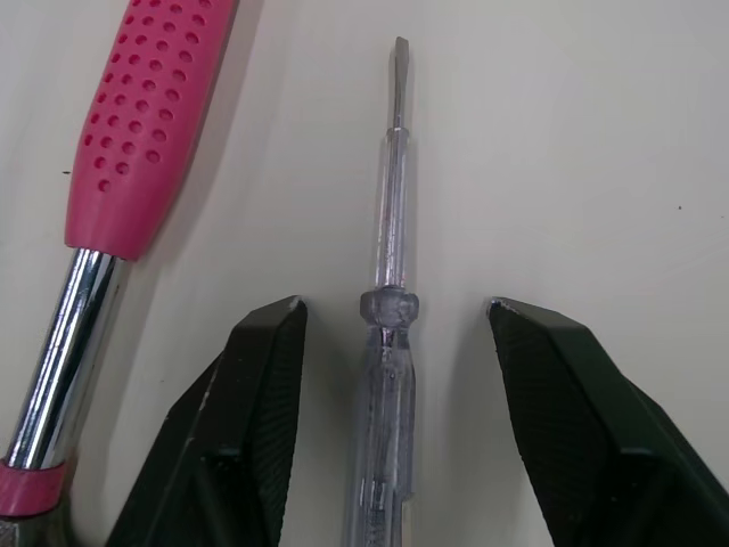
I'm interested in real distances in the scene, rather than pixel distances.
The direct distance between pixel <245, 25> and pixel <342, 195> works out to 0.053 m.
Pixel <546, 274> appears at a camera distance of 0.108 m.
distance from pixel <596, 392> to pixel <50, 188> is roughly 0.125 m
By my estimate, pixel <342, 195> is 0.108 m from the camera.
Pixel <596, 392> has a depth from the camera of 0.064 m.
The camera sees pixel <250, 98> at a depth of 0.112 m.
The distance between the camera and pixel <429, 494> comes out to 0.099 m.
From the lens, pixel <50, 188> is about 0.108 m away.
